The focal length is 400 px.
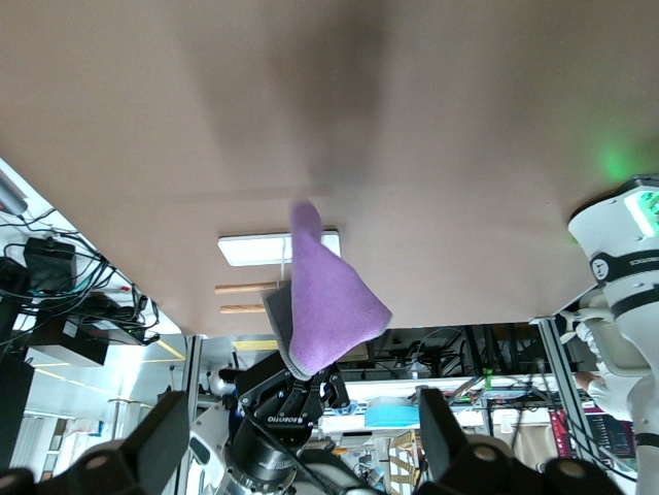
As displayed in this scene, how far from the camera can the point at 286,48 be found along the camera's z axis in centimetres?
44.5

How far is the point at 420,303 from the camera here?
115.4 cm

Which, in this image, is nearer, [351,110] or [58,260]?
[351,110]

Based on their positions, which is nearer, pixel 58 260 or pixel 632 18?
pixel 632 18

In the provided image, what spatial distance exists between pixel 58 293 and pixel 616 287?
1.202 meters

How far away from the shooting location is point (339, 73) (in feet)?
1.561

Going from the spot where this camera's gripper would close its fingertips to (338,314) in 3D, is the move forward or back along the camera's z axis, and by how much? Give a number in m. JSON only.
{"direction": "forward", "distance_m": 0.227}

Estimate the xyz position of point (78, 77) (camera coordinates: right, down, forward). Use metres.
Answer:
(-0.299, -0.202, 0.465)

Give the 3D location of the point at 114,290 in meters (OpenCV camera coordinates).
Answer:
(-0.575, 0.109, 1.047)

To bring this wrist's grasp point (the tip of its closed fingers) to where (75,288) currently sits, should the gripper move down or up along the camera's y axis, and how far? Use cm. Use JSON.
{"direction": "down", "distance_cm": 3.6}

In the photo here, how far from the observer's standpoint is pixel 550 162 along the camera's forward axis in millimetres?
636

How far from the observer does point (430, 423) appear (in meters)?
0.129

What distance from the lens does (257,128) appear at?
0.545 meters

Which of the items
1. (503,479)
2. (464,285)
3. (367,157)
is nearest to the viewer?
(503,479)

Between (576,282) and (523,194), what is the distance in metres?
0.516

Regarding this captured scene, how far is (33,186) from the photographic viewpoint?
0.628 m

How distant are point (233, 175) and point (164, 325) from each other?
786 mm

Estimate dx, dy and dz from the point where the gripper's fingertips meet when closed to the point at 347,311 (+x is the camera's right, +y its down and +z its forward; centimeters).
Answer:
(2.6, 0.1, 22.6)

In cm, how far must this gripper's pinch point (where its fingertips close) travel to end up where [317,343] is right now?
22.7

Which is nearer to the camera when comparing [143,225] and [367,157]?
[367,157]

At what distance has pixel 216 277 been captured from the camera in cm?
94.8

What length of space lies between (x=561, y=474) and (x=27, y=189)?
0.851m

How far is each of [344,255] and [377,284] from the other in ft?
0.607

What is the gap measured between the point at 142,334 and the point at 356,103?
1.064 meters

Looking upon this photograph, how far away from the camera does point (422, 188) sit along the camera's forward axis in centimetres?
68.0

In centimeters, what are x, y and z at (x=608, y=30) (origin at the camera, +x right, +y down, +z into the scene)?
(30.9, -24.5, 44.3)

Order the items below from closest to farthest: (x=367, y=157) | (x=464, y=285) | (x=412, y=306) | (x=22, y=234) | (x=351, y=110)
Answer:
(x=351, y=110)
(x=367, y=157)
(x=22, y=234)
(x=464, y=285)
(x=412, y=306)
